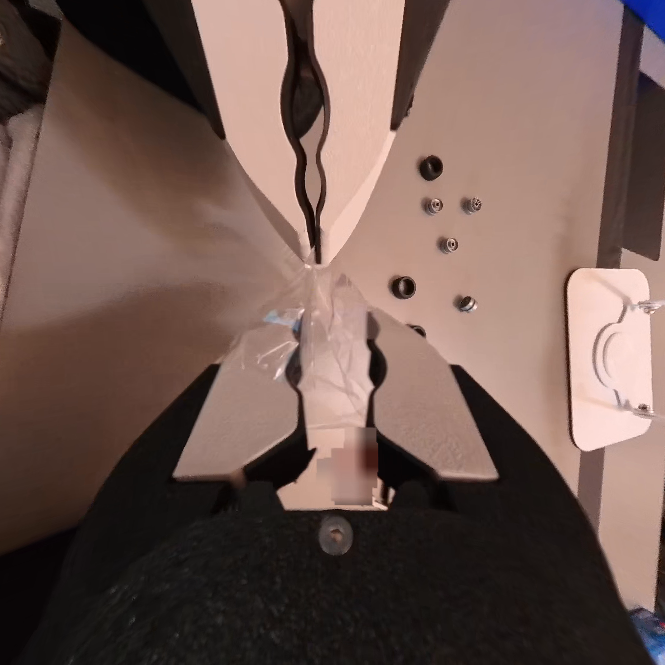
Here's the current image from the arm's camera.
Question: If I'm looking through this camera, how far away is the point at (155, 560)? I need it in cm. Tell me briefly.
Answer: The camera is separated from the point at (155, 560) by 4.7 centimeters.

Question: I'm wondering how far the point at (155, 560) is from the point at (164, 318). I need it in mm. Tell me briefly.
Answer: The point at (164, 318) and the point at (155, 560) are 194 millimeters apart.

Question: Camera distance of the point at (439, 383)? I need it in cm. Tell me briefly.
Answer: The estimated depth of the point at (439, 383) from the camera is 8.6 centimeters.

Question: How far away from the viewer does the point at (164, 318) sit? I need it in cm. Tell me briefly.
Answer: From where the picture was taken, the point at (164, 318) is about 21.1 centimeters away.

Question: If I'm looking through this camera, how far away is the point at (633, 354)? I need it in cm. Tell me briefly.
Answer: From the viewpoint of this photo, the point at (633, 354) is 38.2 centimeters away.

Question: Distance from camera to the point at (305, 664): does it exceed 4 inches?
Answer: no

